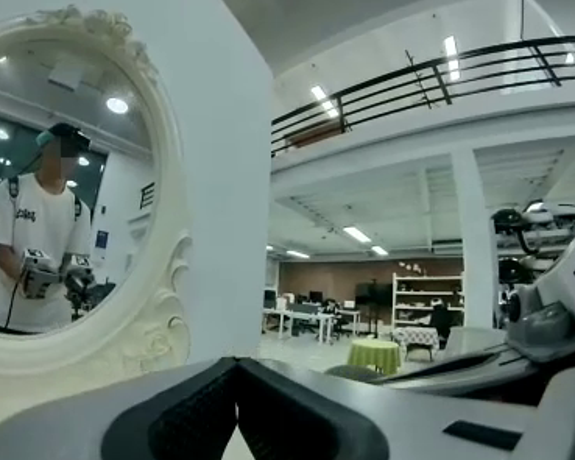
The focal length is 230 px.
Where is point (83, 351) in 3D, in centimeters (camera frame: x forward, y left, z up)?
(25.5, 31.4, -19.6)

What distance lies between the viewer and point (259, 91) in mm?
859

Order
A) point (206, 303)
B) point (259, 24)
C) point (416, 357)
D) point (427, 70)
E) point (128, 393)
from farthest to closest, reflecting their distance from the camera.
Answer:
point (416, 357), point (259, 24), point (427, 70), point (206, 303), point (128, 393)

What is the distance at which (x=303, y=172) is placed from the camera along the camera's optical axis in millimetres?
2916

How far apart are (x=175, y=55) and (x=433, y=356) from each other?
543.6 centimetres

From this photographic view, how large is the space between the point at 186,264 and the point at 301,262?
5851mm

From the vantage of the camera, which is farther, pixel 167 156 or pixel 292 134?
pixel 292 134

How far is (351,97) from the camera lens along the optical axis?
10.428 feet

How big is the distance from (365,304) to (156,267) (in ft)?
20.79

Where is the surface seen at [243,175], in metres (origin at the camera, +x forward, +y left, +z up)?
(0.701, 0.129, 0.168)

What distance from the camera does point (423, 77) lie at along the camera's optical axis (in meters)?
2.69

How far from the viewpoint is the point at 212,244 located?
0.55 m

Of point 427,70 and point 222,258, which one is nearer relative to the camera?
point 222,258

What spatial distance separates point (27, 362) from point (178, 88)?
2.082 feet

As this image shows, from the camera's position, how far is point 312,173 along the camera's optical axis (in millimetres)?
2851

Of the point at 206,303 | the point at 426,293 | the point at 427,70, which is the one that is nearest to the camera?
the point at 206,303

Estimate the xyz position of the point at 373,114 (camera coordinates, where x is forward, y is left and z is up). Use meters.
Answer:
(2.964, -1.161, 1.498)

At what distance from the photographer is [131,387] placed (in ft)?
0.20

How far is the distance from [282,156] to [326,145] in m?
0.60

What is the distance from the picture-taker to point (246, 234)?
2.253 ft

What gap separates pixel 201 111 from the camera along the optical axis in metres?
0.55

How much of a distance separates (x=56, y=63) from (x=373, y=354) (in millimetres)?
3331
